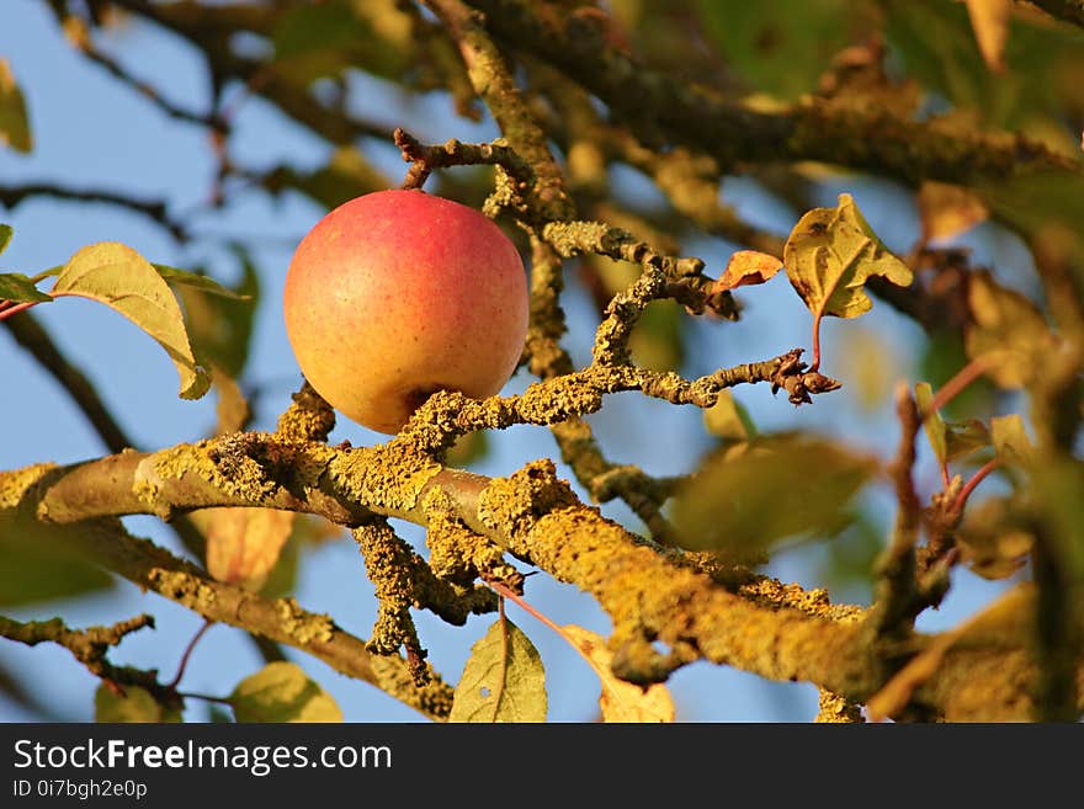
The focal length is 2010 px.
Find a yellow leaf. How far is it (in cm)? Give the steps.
Position in the image: (134, 302)
Edge pixels: (81, 249), (210, 381)
Apparent span = √((210 - 81)² + (381 - 249)²) = 185 px
Real span ≈ 5.2 cm
Distance from the camera = focal length · real span / apparent span = 2010 · 5.2 / 185 = 56.5 cm
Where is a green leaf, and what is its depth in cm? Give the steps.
Position in the image: (769, 496)
Edge pixels: (675, 521), (875, 467)
Apparent span = √((875 - 675)² + (521 - 467)²) = 207 px
Real span ≈ 4.6 cm
Distance from the camera = focal length · real span / apparent span = 2010 · 4.6 / 207 = 44.7 cm
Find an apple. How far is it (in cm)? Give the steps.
Position in the image: (404, 305)
Edge pixels: (286, 330), (525, 278)
Apparent span = √((525 - 286)² + (330 - 278)²) = 245 px
Real span ≈ 6.9 cm
Distance from the camera = focal length · real span / apparent span = 2010 · 6.9 / 245 = 56.6 cm
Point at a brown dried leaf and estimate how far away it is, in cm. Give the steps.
Position in the image: (616, 688)
Edge pixels: (562, 627), (657, 720)
Apparent span = √((657 - 562)² + (720 - 627)²) = 133 px
Real span ≈ 3.7 cm
Distance from the camera = focal length · real span / apparent span = 2010 · 3.7 / 133 = 55.9 cm
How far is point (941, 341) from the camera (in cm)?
83.9
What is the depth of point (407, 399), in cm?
57.6
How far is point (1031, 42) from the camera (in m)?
0.75
